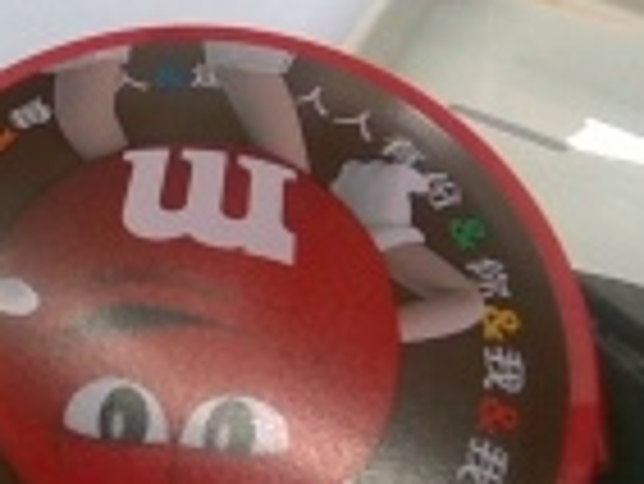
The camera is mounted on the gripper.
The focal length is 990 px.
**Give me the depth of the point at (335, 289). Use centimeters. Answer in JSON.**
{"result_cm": 8.7}

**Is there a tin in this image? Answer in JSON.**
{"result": true}

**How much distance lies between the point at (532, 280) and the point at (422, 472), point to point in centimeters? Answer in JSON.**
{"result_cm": 2.0}

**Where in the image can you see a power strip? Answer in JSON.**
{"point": null}

